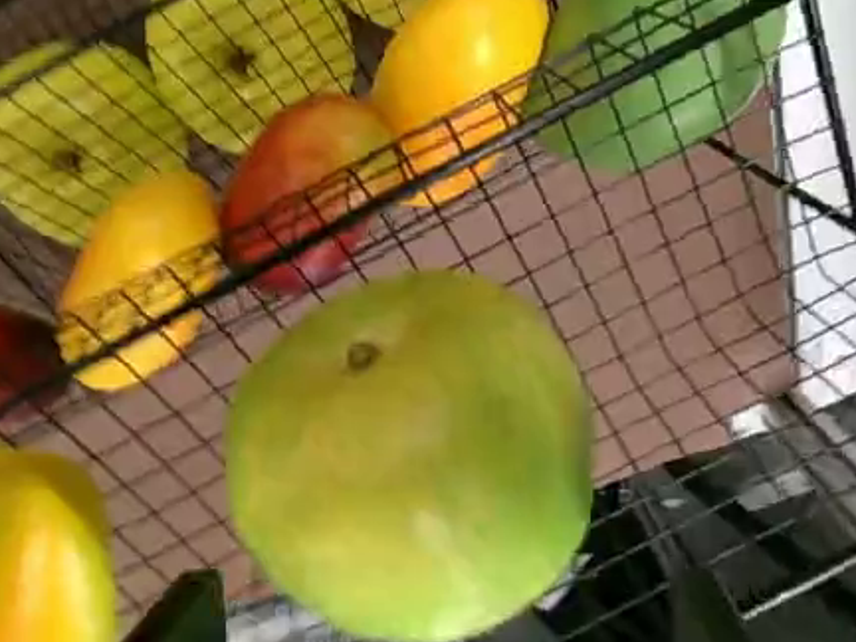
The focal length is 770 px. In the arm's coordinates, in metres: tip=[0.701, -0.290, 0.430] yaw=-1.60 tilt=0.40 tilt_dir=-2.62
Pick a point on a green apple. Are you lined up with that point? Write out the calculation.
Green apple: at (254, 40)
Where the gripper would land: (444, 520)
Error right in the image ≈ -0.050 m
Error up in the image ≈ 0.068 m
Image right, in the arm's axes = (cos(yaw), sin(yaw)) = (cos(-1.60), sin(-1.60)) = (-0.029, -1.000)
Image up, in the arm's axes = (-sin(yaw), cos(yaw)) = (1.000, -0.029)
Move = error right × image right + error up × image up = -0.050 × (-0.029, -1.000) + 0.068 × (1.000, -0.029) = (0.069, 0.048) m
New position = tip + move = (0.701, -0.290) + (0.069, 0.048) = (0.770, -0.242) m
Length of the move = √(0.069² + 0.048²) = 0.084 m
Lined up (within 0.02 m)? 0.084 ≥ 0.02, so no
